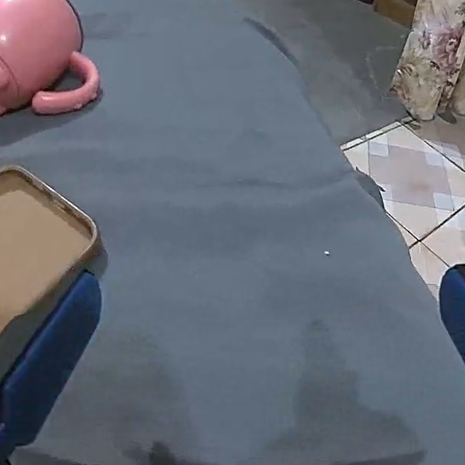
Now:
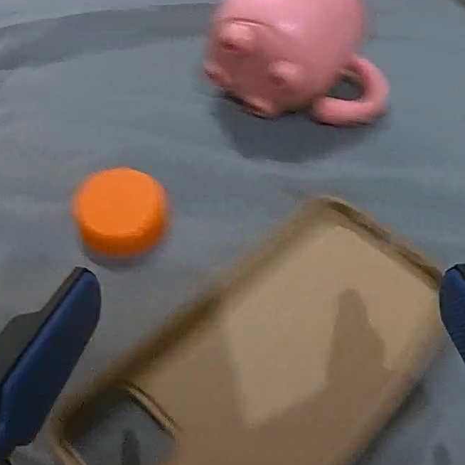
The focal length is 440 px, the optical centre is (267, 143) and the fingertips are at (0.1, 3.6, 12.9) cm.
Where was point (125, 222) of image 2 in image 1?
out of view
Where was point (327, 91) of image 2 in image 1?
[45, 87]
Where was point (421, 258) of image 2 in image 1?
[77, 211]
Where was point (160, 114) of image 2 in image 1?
out of view
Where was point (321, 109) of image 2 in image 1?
[35, 102]
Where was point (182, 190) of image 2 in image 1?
out of view
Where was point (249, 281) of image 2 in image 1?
out of view
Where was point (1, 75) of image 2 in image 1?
out of view
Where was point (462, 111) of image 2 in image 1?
[180, 89]
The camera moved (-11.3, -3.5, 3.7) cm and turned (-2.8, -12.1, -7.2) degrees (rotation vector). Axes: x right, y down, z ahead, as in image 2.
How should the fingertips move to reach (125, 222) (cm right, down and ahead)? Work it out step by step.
Match in image 1: out of view, so can't triangulate
Estimated depth ≈ 16.8 cm
Right of the camera ≈ -5.7 cm
Down from the camera ≈ 3.2 cm
From the fingertips = (right, down, depth) - fingertips = (-5.7, 3.2, 16.8) - (0.1, 3.6, 12.9) = (-5.8, -0.4, 3.9) cm
Is that point where the fingertips would close? no
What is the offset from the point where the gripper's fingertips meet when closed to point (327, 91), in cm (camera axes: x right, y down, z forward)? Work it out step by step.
Match in image 1: (45, 87)
Lens distortion: too large to triangulate
Estimated depth ≈ 23.6 cm
Right of the camera = (x - centre x) · depth / focal length = (327 - 267) · 23.6 / 440 = 3.2 cm
Down from the camera = (y - centre y) · depth / focal length = (91 - 143) · 23.6 / 440 = -2.8 cm
From the fingertips = (right, down, depth) - fingertips = (3.2, -2.8, 23.6) - (0.1, 3.6, 12.9) = (3.1, -6.4, 10.7) cm
Is that point where the fingertips would close? no
